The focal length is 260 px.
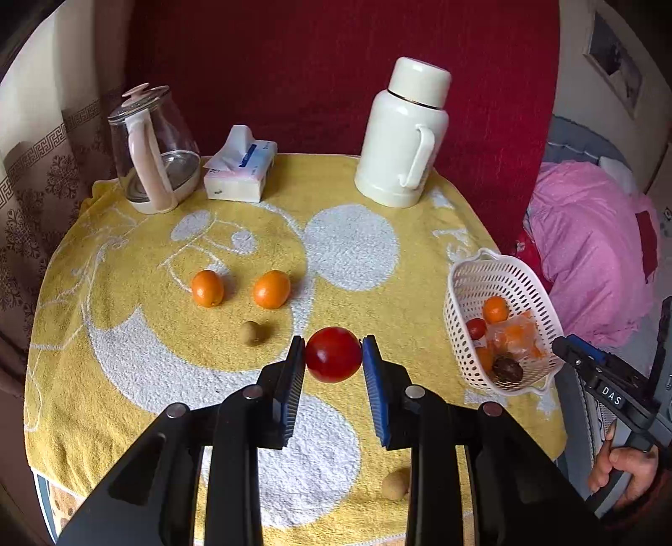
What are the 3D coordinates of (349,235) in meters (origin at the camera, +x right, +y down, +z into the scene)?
(0.022, -0.057, 0.356)

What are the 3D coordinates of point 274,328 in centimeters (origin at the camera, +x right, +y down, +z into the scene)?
(-6.2, 5.5, 26.8)

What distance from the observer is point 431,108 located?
11.39 inches

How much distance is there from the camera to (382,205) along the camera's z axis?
1.364 feet

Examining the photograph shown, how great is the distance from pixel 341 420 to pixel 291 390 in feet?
0.550

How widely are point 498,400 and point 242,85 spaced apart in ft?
3.274

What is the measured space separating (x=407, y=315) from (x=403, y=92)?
0.302 metres

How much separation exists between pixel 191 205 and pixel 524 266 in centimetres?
50.3

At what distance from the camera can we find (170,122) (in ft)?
0.926

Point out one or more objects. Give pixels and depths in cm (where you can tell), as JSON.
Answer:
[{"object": "glass kettle", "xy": [153, 151]}, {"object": "red round fruit", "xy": [333, 354], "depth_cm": 11.8}, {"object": "white thermos", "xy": [401, 135], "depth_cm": 31.5}, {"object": "tissue pack", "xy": [240, 168], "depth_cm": 35.0}, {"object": "yellow towel", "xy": [126, 336], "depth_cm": 22.8}, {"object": "small brown fruit", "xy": [251, 333], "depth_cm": 23.8}]

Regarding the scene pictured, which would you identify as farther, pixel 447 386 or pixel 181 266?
pixel 181 266

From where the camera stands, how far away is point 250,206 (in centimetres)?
37.2

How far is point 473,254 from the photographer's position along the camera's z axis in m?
0.376

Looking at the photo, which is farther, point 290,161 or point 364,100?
point 364,100

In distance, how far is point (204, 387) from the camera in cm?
21.8

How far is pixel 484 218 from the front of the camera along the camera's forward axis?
97.6 cm

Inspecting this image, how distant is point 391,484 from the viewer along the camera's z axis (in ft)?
0.558

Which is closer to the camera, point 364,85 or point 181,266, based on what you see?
point 181,266
